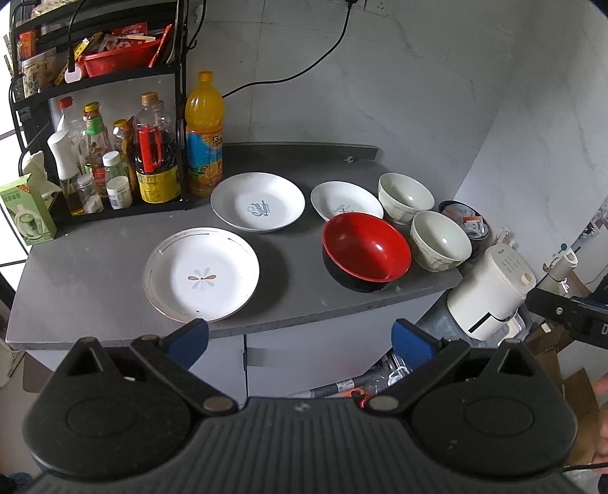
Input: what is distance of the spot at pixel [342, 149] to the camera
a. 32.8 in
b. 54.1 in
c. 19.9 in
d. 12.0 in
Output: a
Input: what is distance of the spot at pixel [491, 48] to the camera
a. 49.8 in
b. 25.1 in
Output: b
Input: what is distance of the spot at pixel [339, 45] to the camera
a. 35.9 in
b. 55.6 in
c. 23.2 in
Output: c
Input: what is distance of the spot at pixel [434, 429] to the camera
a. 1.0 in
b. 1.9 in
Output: b
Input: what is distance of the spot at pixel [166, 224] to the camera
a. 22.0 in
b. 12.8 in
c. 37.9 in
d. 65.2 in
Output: a
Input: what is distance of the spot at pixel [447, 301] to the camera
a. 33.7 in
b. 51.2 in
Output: a
